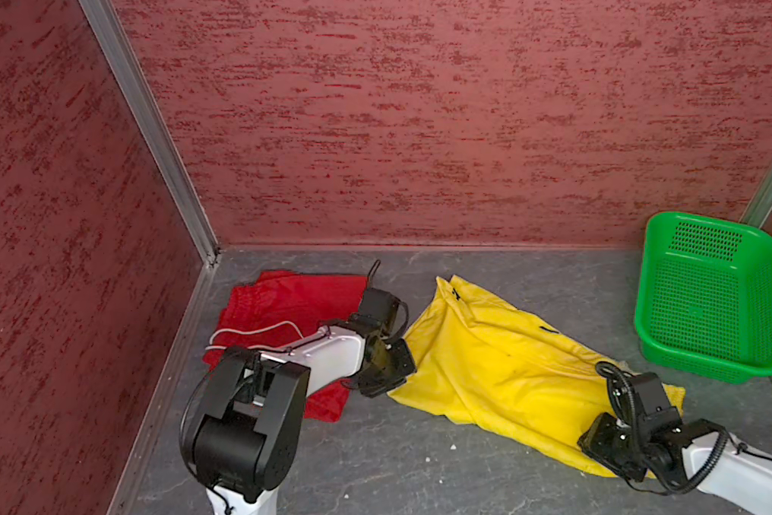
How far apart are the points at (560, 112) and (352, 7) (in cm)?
40.1
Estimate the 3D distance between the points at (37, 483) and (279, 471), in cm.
44.6
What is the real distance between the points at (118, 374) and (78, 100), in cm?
44.0
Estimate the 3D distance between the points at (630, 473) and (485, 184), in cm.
61.8
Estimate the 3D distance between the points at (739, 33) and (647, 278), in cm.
43.8
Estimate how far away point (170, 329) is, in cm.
112.9
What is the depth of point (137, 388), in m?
1.01
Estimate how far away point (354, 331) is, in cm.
74.9
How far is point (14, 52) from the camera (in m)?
0.71
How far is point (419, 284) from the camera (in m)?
1.18
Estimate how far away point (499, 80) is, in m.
0.96
